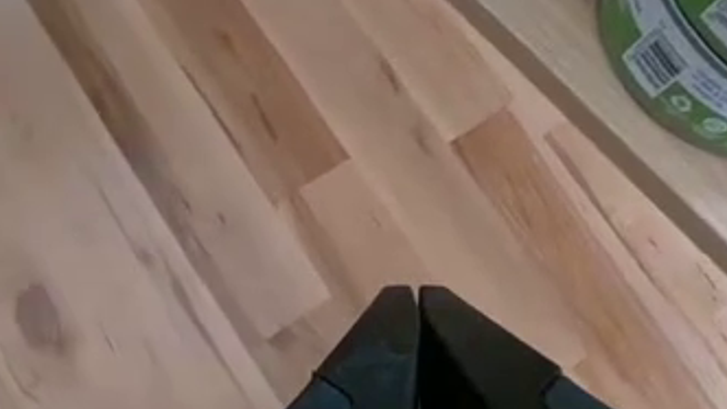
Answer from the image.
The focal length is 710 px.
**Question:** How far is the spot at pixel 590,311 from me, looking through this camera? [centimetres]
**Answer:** 33.4 cm.

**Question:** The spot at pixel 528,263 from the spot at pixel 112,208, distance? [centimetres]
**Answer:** Looks like 19.2 cm.

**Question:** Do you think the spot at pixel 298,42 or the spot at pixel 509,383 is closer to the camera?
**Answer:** Should be the spot at pixel 509,383.

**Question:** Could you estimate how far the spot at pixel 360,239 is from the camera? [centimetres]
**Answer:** Its depth is about 32.9 cm.

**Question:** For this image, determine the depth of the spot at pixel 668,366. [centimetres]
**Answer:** Looks like 33.2 cm.

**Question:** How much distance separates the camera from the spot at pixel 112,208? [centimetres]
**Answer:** I'd say 31.6 cm.

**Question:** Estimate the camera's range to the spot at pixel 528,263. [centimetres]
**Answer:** About 33.7 cm.

